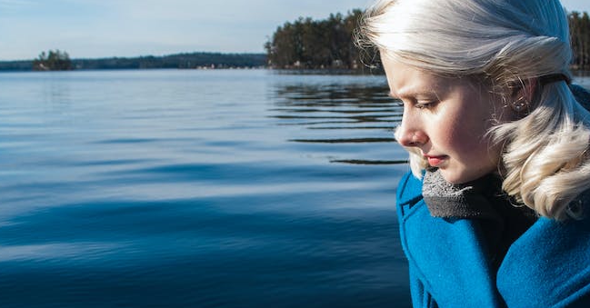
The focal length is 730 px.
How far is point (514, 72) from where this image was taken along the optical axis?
62.2 inches

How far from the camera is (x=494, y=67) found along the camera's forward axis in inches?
62.2

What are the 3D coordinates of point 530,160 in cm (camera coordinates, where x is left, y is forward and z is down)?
(-52, 159, 1)

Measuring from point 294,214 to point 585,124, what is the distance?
6.83m

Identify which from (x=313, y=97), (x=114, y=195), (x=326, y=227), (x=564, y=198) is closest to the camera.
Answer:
(x=564, y=198)

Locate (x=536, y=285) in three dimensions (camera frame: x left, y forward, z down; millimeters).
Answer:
(-533, 1564, 291)

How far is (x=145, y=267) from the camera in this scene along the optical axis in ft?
21.0

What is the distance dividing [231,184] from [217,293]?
16.0 ft

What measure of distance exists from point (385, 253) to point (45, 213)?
4196 millimetres

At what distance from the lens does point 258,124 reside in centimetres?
2110

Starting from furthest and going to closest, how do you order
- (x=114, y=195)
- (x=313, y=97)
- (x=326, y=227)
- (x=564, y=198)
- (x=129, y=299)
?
(x=313, y=97) → (x=114, y=195) → (x=326, y=227) → (x=129, y=299) → (x=564, y=198)

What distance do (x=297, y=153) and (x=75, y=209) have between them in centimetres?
596

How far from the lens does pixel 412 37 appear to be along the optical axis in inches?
63.5

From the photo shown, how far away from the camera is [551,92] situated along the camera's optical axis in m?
1.63

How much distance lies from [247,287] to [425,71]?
173 inches

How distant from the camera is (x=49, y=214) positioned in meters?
8.69

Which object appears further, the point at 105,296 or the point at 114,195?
the point at 114,195

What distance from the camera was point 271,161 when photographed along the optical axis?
13.0 meters

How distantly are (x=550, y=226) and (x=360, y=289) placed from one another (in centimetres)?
422

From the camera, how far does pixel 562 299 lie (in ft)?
5.01

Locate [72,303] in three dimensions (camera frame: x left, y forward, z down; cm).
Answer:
(161, 555, 109)

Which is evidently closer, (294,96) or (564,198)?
(564,198)

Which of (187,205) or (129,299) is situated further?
(187,205)
